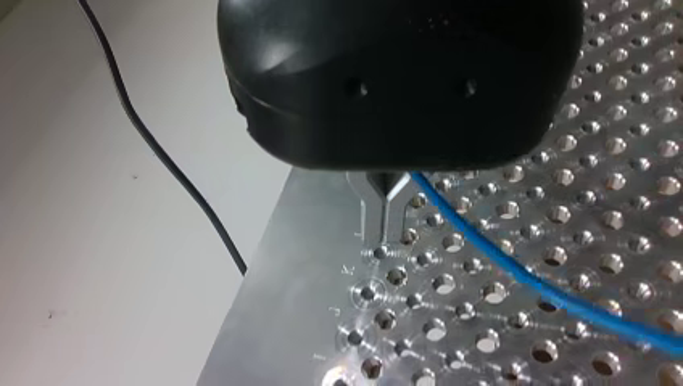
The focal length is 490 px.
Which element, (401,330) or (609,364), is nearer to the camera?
(609,364)

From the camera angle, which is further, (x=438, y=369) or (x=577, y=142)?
(x=577, y=142)

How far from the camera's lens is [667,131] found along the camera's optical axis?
0.706ft

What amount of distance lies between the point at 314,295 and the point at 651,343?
0.128m

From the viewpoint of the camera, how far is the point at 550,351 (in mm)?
179

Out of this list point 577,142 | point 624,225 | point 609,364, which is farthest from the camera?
point 577,142

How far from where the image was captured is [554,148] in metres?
0.225

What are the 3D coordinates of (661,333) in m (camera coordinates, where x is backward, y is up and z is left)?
(-0.172, -0.044, -0.110)

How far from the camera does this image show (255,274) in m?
0.229

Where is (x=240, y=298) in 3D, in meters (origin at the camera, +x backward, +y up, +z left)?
(-0.224, -0.041, 0.049)

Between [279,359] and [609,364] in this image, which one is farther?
[279,359]

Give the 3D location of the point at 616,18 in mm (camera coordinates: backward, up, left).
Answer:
(-261, 101, -143)

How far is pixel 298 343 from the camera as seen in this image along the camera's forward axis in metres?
0.204

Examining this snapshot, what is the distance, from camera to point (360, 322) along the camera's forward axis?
0.203 metres

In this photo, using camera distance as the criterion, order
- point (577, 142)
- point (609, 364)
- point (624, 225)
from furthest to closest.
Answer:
1. point (577, 142)
2. point (624, 225)
3. point (609, 364)

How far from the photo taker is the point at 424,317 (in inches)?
7.76

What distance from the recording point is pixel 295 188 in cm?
25.2

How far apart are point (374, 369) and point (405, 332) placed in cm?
1.9

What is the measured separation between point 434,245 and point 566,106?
0.096 m

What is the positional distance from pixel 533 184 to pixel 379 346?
0.099 m

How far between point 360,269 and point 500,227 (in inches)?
2.49

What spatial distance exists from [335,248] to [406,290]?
0.040 meters

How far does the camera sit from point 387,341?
7.69 inches
